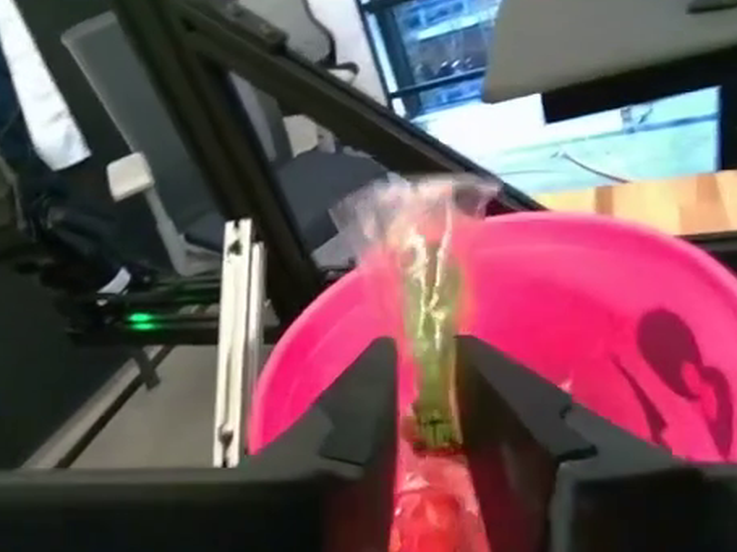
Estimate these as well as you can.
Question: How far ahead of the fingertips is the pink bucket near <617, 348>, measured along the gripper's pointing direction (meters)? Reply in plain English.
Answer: Along where the gripper points, the separation between its tips and the pink bucket near <617, 348> is 0.081 meters.

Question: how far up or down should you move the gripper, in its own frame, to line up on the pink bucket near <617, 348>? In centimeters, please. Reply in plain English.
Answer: The up/down offset of the pink bucket near <617, 348> from the tool axis, in gripper coordinates, is 4.4 centimeters down.

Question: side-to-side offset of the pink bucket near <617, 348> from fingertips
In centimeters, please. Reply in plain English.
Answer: Measured sideways from the fingers, the position of the pink bucket near <617, 348> is 7.9 centimeters right.

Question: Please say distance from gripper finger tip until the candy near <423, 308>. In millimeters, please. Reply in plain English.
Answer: Measured at the fingertips, my distance to the candy near <423, 308> is 10 millimeters.

